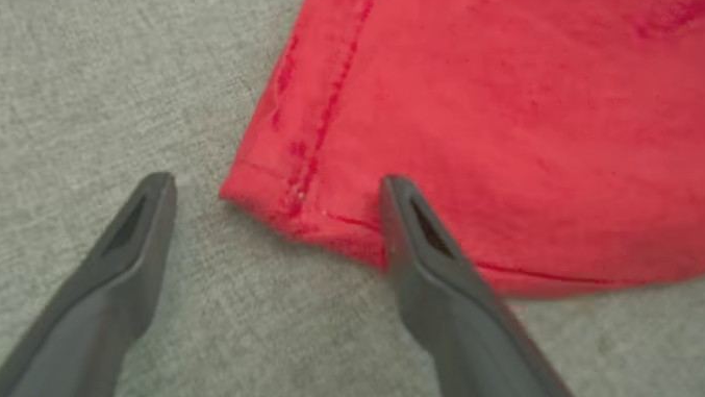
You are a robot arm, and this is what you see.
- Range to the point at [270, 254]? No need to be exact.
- 10 cm
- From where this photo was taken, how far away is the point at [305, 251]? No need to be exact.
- 10 cm
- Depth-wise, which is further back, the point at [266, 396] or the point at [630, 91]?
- the point at [630, 91]
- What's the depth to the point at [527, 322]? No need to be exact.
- 11 cm
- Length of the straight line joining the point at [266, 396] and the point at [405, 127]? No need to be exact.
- 7 cm
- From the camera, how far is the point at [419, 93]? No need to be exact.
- 13 cm
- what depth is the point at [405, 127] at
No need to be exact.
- 12 cm
